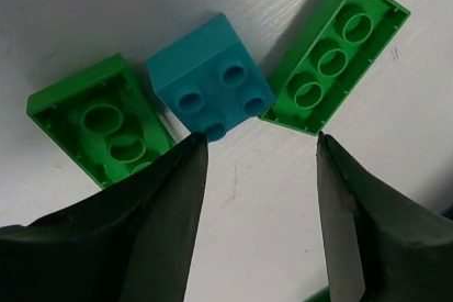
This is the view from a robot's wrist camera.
The gripper must shift which way to line up with the green lego at [97, 113], left or right?

left

The green lego at [97, 113] — depth? A rough figure will do.

approx. 0.14 m

